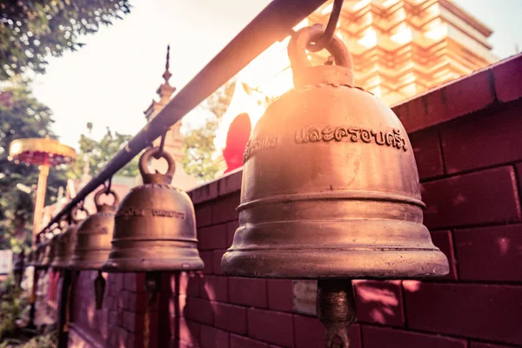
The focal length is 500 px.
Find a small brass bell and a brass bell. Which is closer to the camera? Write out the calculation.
Small brass bell: at (155, 228), depth: about 109.1 cm
Brass bell: at (329, 190), depth: about 58.4 cm
Depths: 58.4 < 109.1
Closer: brass bell
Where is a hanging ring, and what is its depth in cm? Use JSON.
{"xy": [311, 36], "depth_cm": 66.8}
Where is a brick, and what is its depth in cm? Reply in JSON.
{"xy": [471, 199], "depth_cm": 79.2}
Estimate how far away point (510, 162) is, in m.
0.751
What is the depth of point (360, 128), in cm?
60.6
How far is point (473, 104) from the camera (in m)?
0.786
